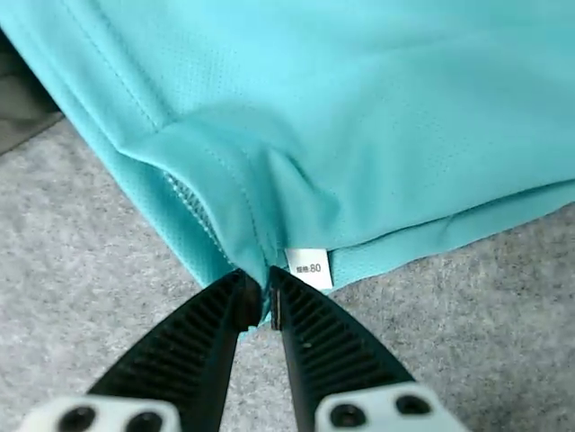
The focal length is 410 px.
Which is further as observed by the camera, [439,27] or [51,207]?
[51,207]

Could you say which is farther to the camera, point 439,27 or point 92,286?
point 92,286

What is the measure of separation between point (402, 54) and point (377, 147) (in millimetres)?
27

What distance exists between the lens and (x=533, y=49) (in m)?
0.117

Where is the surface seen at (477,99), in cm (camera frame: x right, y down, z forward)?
(5.9, -3.3, 12.1)

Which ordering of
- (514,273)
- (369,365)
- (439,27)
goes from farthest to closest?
(514,273), (439,27), (369,365)

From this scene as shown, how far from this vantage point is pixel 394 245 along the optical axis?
0.449 ft

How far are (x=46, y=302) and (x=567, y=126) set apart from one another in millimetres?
192

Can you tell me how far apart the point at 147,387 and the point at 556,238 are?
13.5 cm

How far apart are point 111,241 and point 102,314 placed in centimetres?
3.2

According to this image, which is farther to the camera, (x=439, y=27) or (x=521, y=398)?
(x=521, y=398)

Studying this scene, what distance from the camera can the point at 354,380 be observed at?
0.083 m

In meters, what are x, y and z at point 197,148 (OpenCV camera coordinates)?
(-0.025, -0.020, 0.130)

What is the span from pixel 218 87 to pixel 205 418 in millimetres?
94

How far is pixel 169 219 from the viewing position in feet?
0.452

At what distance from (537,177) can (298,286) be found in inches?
3.13

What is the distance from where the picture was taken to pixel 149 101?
5.21 inches

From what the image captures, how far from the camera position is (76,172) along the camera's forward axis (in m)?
0.145

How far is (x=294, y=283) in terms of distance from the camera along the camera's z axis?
12.1cm

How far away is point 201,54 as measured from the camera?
12.7cm

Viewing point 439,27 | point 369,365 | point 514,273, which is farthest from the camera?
point 514,273

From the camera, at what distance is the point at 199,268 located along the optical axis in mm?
141

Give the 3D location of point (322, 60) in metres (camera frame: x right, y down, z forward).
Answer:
(0.014, -0.046, 0.124)
